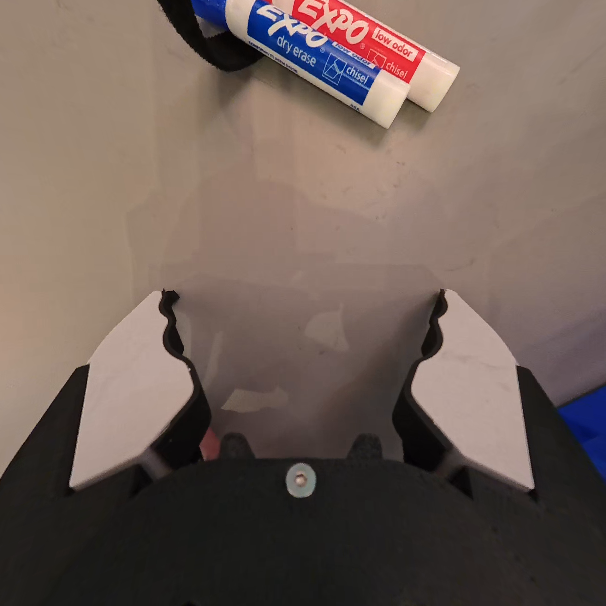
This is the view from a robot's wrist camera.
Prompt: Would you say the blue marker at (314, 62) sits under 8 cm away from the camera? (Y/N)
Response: N

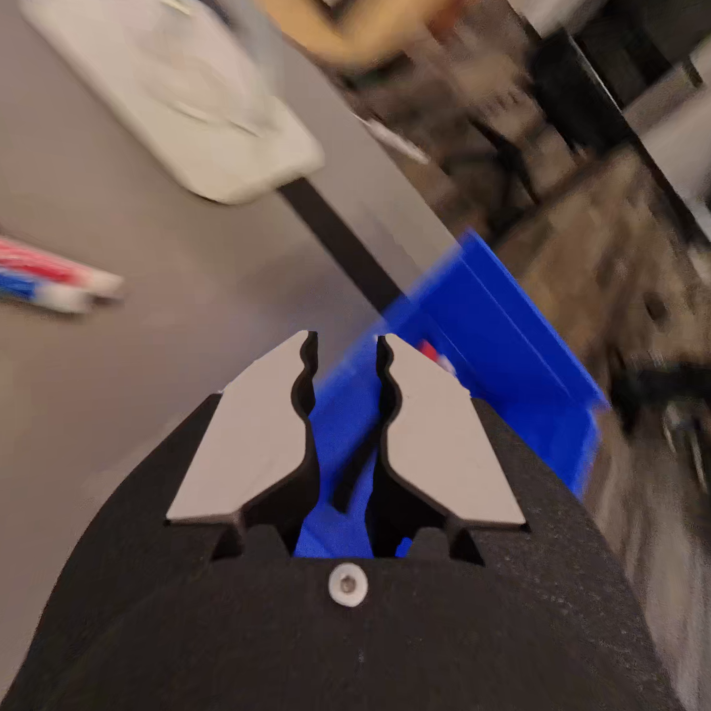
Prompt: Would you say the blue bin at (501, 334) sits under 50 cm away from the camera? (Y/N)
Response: Y

